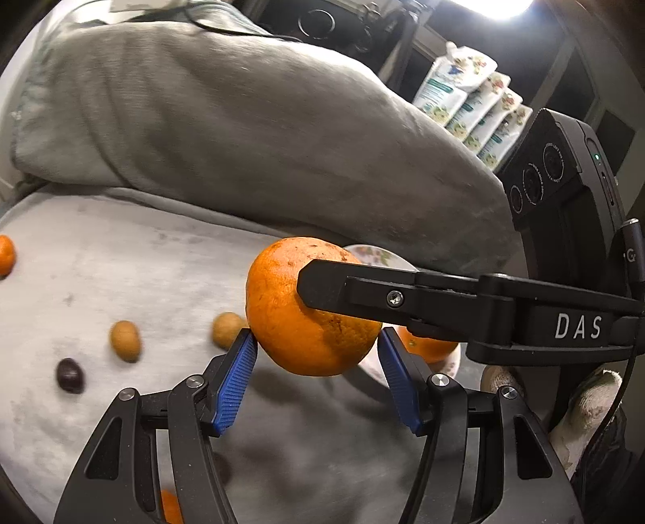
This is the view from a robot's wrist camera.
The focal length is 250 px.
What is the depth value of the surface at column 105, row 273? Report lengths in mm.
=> The camera is 150 millimeters from the surface at column 105, row 273.
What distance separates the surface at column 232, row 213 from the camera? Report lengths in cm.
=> Roughly 26.0 centimeters.
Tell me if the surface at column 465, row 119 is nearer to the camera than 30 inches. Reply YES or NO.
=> YES.
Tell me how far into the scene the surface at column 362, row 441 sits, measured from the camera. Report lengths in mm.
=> Roughly 156 millimeters from the viewpoint.
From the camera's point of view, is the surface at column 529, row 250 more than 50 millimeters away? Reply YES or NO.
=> YES.
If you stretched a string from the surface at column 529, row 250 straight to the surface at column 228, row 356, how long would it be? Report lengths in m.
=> ~0.164 meters
